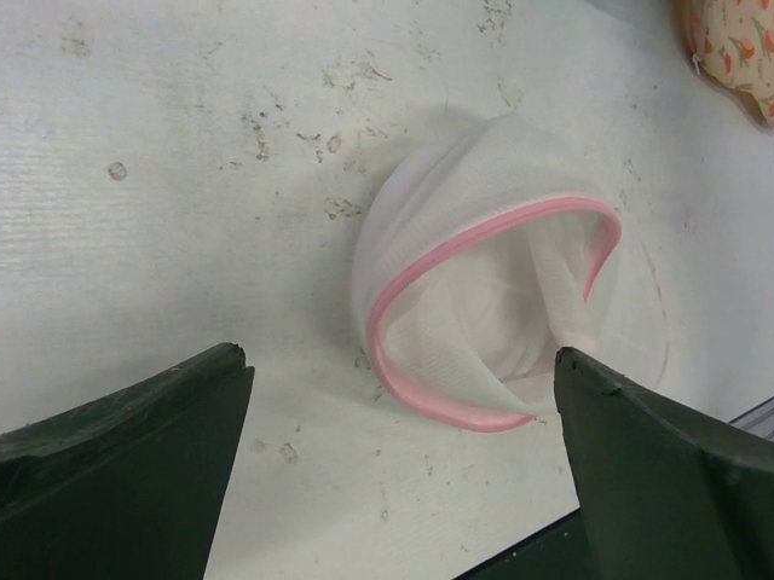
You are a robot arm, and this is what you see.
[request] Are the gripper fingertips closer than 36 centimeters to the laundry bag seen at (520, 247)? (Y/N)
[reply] Y
